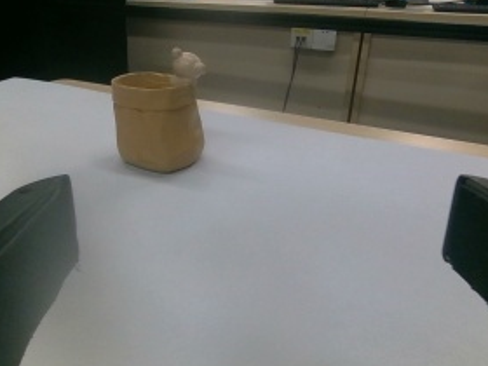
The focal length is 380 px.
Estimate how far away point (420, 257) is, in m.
0.24
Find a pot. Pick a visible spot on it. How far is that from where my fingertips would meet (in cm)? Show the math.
Where the fingertips would meet: pixel (254, 190), depth ≈ 11.2 cm
Pot: pixel (157, 121), depth ≈ 32.8 cm
Forward = object depth − fingertip depth = 32.8 − 11.2 = 21.6 cm
Right of the fingertips ≈ -6.6 cm
Down from the fingertips ≈ -4.5 cm
Straight-line distance = √(forward² + right² + down²) = √(21.6² + (-6.6)² + (-4.5)²) = 23.0 cm
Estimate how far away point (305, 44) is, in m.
1.42
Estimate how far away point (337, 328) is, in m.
0.19
